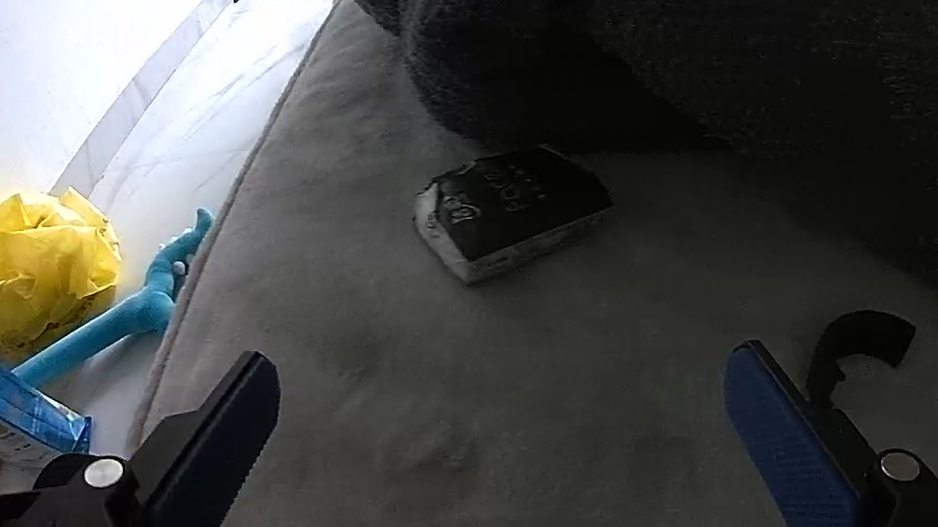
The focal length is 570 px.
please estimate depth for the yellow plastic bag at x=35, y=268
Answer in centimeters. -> roughly 73.5 centimeters
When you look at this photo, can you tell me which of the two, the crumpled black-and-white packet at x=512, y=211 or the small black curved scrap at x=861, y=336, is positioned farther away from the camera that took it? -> the crumpled black-and-white packet
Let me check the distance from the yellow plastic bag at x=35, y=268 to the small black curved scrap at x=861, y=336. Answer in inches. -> roughly 42.8 inches
